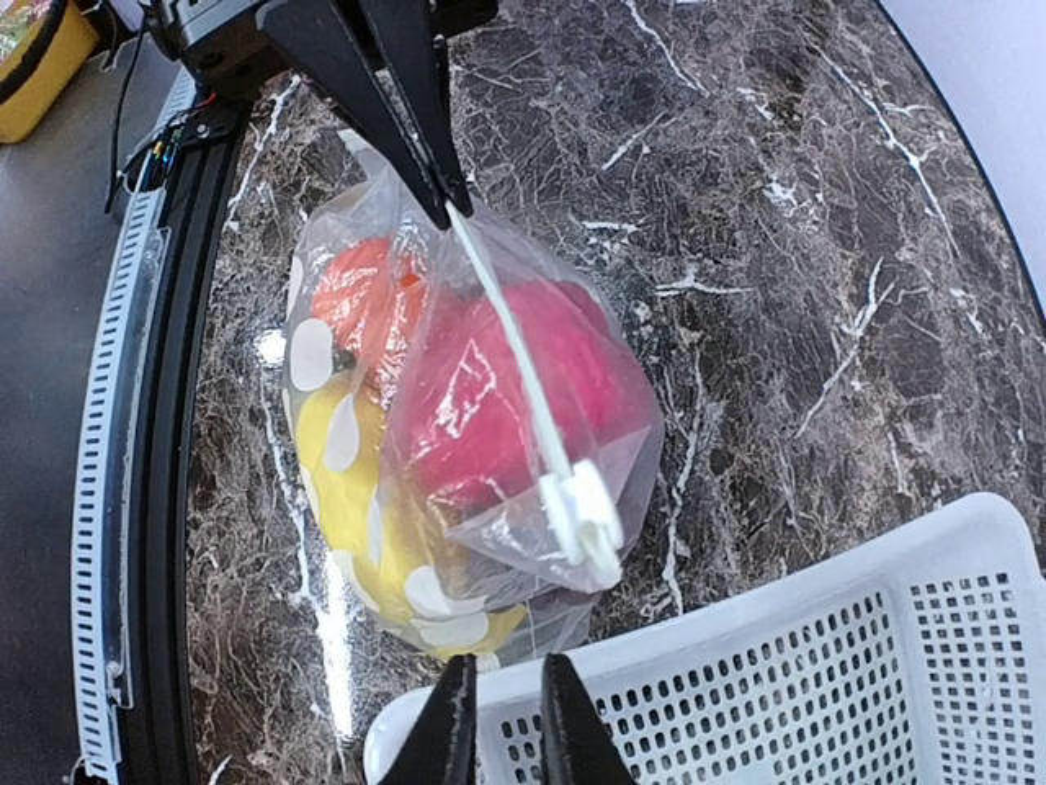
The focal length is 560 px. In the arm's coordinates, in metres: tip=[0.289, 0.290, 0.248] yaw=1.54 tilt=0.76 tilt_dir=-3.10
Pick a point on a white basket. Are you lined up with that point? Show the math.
White basket: at (880, 666)
Spot straight below the gripper: (539, 601)
Gap right in the picture ≈ 0.221 m
Gap up in the picture ≈ -0.061 m
Picture right, in the arm's axes = (cos(yaw), sin(yaw)) = (cos(1.54), sin(1.54)) = (0.031, 1.000)
Picture up, in the arm's axes = (-sin(yaw), cos(yaw)) = (-1.000, 0.031)
Move = gap right × picture right + gap up × picture up = 0.221 × (0.031, 1.000) + (-0.061) × (-1.000, 0.031) = (0.068, 0.219) m
Target = tip + move = (0.289, 0.290) + (0.068, 0.219) = (0.357, 0.509) m
Length of the move = √(0.068² + 0.219²) = 0.229 m
Lined up (within 0.02 m)? 0.229 ≥ 0.02, so no
